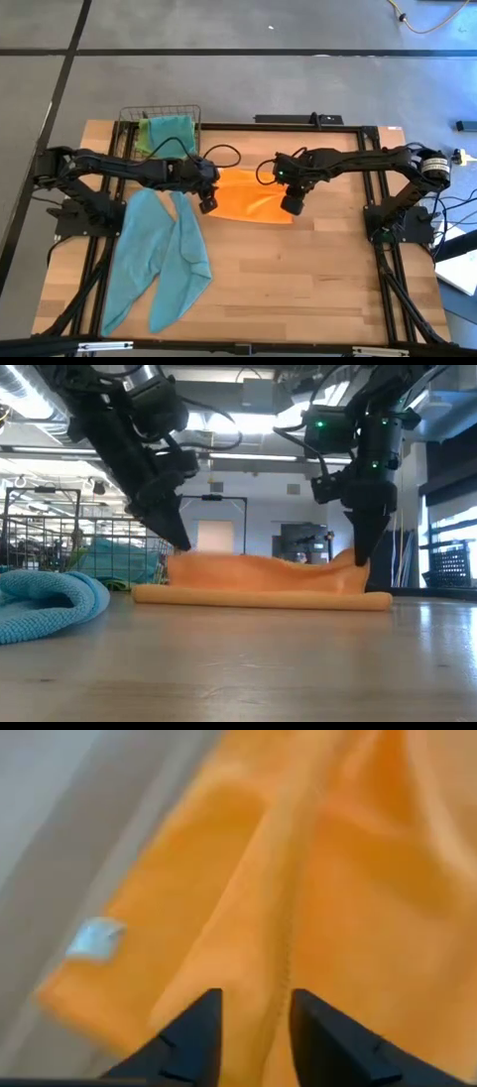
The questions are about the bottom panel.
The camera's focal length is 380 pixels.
A grasp on the small white tag at (96, 939) requires a jaw opening of about 0.9 inches.
